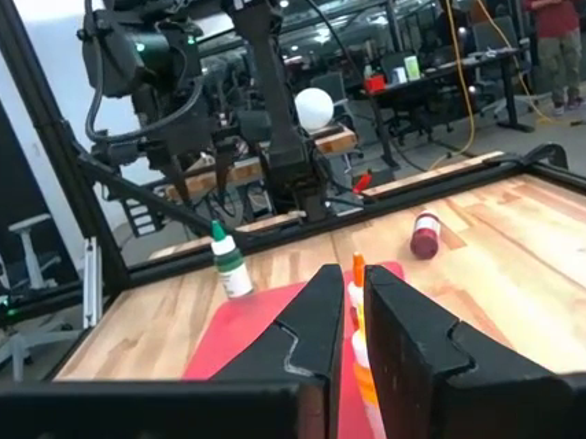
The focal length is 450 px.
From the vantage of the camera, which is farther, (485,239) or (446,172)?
(446,172)

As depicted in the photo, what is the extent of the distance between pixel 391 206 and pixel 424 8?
447.0cm

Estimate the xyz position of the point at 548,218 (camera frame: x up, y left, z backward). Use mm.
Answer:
(1, -331, -559)

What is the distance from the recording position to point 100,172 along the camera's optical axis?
0.734m

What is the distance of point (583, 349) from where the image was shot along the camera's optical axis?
33.4cm

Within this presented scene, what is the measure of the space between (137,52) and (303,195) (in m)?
0.393

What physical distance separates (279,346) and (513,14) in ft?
17.331

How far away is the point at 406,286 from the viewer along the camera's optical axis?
0.092 meters

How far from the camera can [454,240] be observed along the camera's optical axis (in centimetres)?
58.3

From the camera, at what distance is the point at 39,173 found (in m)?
3.214

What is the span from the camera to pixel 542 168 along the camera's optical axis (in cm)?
70.0

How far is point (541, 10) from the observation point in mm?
4013

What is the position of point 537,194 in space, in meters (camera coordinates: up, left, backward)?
(0.038, -0.363, -0.641)

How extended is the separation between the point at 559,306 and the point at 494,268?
0.325ft

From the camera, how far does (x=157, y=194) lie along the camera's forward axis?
76.3cm

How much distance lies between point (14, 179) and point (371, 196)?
3096 mm

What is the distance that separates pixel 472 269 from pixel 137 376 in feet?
1.296

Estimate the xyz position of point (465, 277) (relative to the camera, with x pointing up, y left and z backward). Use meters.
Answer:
(-0.064, -0.192, -0.485)

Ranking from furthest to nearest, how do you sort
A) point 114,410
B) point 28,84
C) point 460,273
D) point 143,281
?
point 143,281 > point 28,84 > point 460,273 > point 114,410

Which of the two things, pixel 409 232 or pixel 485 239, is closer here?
pixel 485 239

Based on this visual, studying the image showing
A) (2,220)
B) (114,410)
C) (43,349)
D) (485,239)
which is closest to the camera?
(114,410)

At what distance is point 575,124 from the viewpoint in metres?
4.105

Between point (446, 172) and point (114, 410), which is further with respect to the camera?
point (446, 172)
